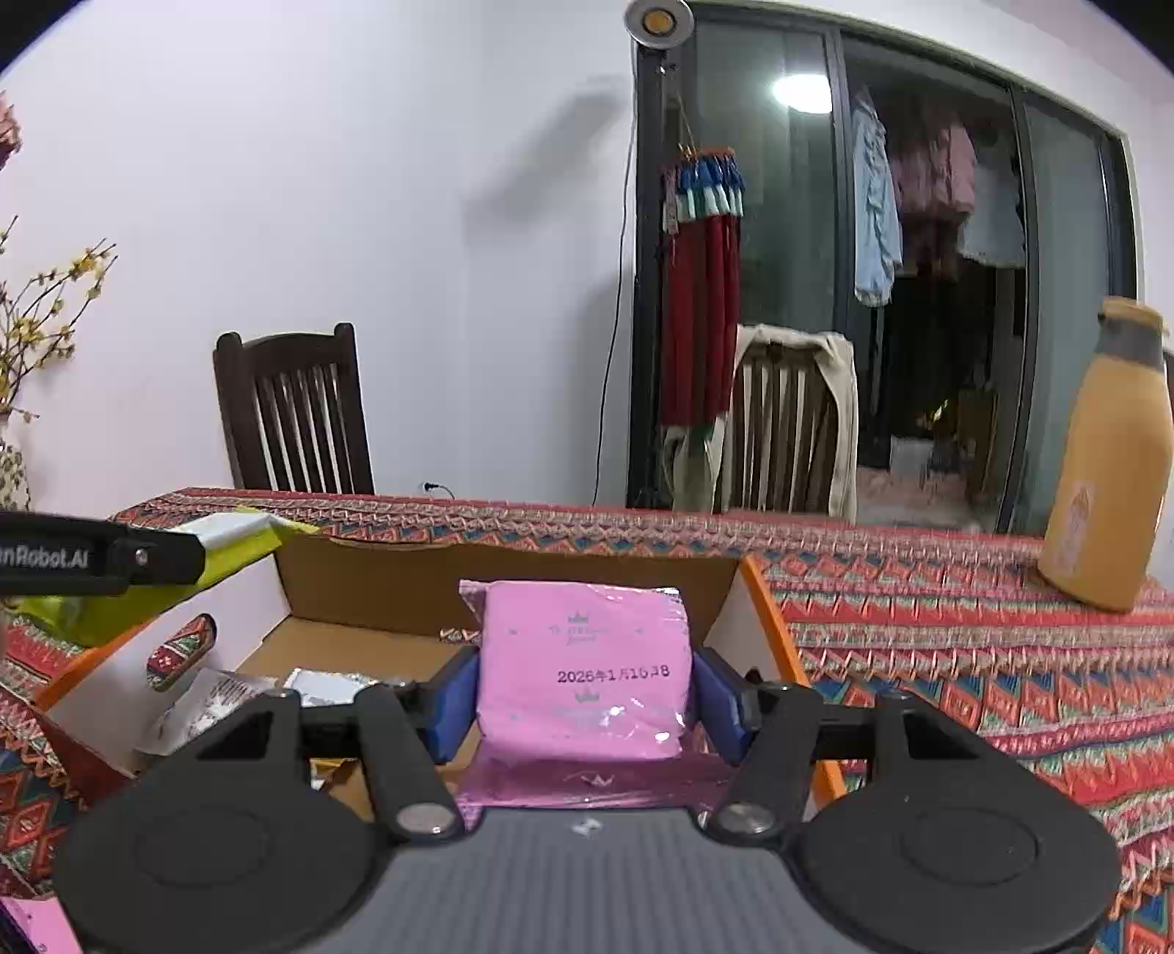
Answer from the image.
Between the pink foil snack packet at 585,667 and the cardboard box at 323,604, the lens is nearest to the pink foil snack packet.
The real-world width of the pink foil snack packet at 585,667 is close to 5 cm.
